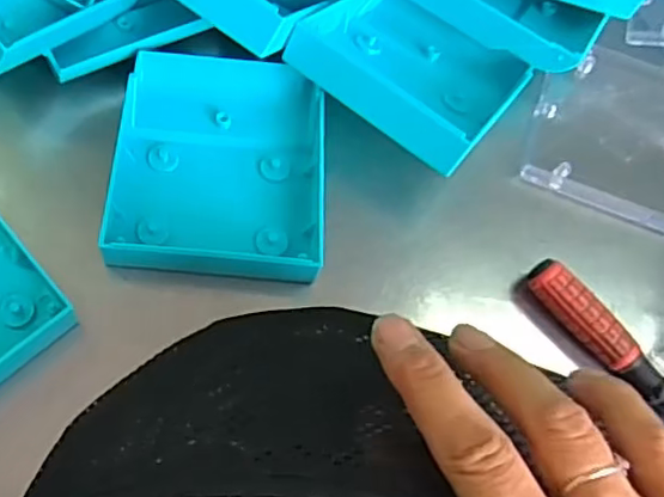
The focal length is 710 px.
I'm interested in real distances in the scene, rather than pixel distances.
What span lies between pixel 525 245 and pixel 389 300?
7.8 cm

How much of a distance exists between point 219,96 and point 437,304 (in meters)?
0.153

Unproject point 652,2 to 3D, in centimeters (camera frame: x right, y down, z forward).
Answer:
(19.4, -15.3, 45.7)

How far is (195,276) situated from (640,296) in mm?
218

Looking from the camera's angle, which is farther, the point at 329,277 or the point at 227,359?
the point at 329,277

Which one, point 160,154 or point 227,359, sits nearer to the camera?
point 227,359

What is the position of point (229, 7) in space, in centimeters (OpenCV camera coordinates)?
(-4.9, -11.5, 32.5)

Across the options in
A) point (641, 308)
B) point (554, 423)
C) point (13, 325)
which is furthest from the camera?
point (641, 308)

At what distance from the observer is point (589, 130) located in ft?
1.703

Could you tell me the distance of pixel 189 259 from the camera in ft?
1.111

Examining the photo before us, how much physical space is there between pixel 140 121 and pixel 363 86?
11.5cm

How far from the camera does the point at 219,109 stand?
0.367 m

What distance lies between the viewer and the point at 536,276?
35.6cm

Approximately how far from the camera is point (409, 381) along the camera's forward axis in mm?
226

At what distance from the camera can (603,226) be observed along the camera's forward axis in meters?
0.394

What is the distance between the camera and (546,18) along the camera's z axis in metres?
0.423

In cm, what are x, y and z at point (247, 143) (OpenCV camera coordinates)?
(-4.5, -5.5, 36.6)

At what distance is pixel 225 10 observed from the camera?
327 millimetres

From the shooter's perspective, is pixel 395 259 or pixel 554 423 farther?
pixel 395 259

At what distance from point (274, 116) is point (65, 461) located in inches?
7.70

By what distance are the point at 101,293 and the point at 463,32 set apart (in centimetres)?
24.8

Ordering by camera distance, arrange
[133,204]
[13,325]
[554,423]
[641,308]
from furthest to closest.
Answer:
[641,308]
[133,204]
[13,325]
[554,423]

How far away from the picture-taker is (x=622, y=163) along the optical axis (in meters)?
0.540
